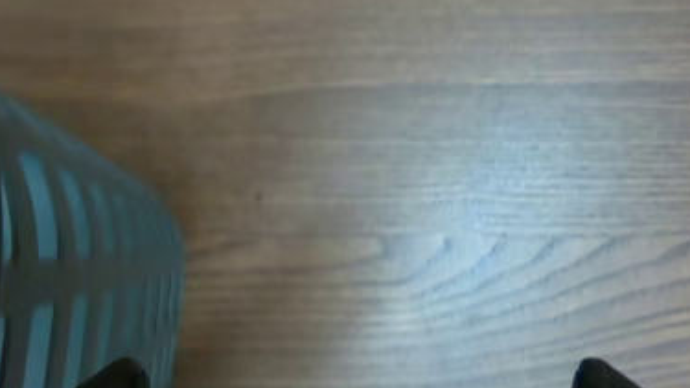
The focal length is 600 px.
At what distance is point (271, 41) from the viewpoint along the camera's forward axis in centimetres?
34.7

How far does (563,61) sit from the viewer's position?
34.4cm

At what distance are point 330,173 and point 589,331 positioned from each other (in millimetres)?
171

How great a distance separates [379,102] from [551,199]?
0.369 feet

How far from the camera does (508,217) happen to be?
0.340 m

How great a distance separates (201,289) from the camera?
33.9 cm

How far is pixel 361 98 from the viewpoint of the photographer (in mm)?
345

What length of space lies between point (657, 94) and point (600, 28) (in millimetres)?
51

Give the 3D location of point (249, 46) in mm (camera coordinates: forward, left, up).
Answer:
(347, 56, 86)

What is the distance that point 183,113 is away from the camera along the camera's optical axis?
0.345 m

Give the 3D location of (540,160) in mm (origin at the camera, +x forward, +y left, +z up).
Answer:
(341, -112, 19)

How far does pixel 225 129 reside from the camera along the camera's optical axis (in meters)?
0.344

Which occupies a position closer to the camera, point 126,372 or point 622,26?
point 126,372

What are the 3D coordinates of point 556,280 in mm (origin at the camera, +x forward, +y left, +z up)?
(338, -120, -49)

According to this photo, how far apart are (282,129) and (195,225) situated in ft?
0.241

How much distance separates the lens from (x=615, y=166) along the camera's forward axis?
13.41 inches

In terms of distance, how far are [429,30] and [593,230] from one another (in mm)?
149

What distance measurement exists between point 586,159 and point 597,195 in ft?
0.072

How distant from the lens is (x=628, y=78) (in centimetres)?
34.4

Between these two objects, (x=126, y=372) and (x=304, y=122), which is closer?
(x=126, y=372)

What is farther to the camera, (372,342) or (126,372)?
(372,342)
